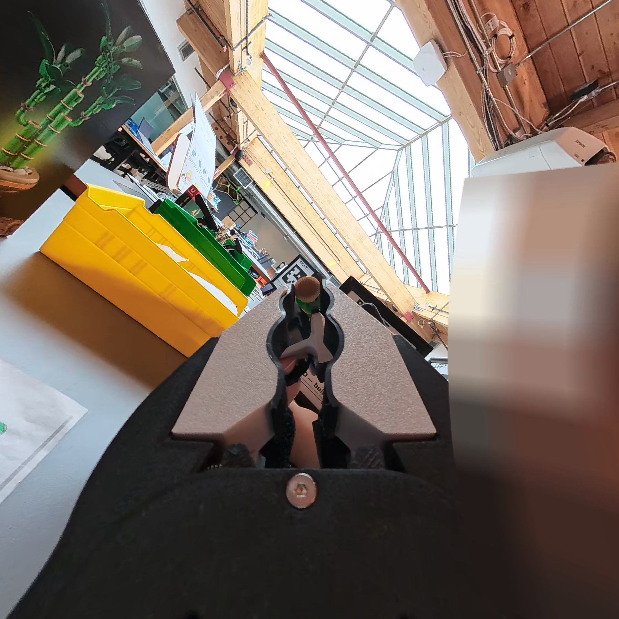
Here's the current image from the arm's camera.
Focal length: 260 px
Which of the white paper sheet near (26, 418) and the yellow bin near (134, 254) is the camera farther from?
The yellow bin
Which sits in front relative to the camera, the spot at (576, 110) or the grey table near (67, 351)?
The grey table near (67, 351)
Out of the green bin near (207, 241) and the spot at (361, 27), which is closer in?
The green bin near (207, 241)
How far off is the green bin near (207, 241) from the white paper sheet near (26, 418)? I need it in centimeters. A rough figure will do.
53 centimetres
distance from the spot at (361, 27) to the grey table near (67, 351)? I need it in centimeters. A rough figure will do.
577 centimetres
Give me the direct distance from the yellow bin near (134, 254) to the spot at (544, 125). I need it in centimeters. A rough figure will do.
317 centimetres
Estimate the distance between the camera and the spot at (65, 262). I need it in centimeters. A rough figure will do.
32 centimetres
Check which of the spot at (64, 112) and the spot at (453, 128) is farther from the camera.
The spot at (453, 128)
